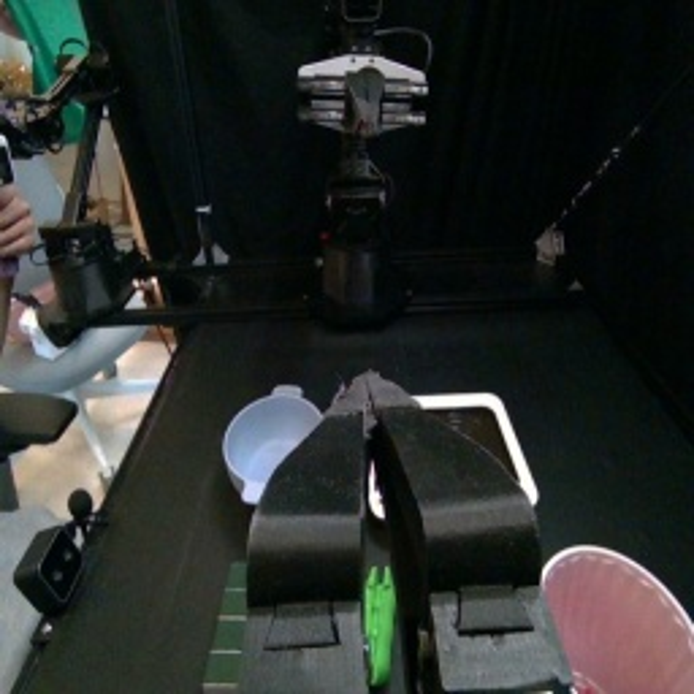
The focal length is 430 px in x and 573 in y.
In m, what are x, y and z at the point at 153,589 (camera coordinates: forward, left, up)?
(0.424, 0.197, -0.184)

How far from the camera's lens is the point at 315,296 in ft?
2.678

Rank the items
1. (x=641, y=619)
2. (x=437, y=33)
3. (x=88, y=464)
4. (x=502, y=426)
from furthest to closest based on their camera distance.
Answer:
(x=88, y=464), (x=437, y=33), (x=502, y=426), (x=641, y=619)

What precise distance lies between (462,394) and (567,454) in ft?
0.503

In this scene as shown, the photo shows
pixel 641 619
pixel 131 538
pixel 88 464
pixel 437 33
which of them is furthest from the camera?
pixel 88 464

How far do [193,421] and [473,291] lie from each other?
542 millimetres

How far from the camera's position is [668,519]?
47.1 centimetres

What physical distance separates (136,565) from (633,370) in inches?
28.60

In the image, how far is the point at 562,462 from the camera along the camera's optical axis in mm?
536

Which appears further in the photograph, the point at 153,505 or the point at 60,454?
the point at 60,454

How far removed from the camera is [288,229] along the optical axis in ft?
3.006

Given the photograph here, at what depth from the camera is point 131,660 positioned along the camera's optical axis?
376 mm

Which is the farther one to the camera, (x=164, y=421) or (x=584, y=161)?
(x=584, y=161)

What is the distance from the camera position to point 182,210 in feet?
2.960

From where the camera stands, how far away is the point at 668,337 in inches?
24.64

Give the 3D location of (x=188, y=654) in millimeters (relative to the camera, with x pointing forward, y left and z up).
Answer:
(379, 145, -209)

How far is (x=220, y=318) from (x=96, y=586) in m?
0.436

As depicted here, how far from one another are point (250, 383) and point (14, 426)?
0.334 metres

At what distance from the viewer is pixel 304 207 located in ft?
2.946

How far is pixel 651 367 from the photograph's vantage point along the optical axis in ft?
2.131

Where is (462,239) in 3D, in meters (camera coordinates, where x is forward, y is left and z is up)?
(0.936, -0.248, 0.173)

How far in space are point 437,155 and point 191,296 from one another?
564 mm

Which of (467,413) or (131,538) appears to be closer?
(131,538)
